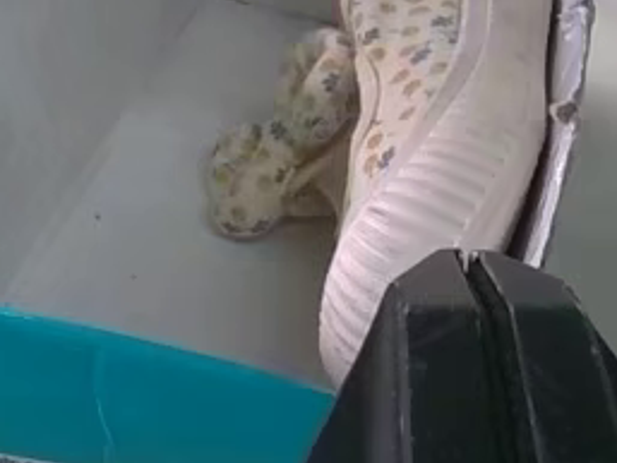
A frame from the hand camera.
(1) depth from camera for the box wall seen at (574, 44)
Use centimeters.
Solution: 22.2 cm
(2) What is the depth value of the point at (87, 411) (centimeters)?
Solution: 15.9 cm
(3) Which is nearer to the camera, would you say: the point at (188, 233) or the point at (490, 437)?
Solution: the point at (490, 437)
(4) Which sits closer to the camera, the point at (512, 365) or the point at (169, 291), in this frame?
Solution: the point at (512, 365)
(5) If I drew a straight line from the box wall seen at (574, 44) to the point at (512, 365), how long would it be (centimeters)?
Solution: 16.9 cm
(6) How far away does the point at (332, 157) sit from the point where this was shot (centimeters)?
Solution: 25.7 cm
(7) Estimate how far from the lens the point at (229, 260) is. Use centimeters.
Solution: 25.7 cm
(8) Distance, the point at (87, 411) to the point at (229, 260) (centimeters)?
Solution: 10.1 cm
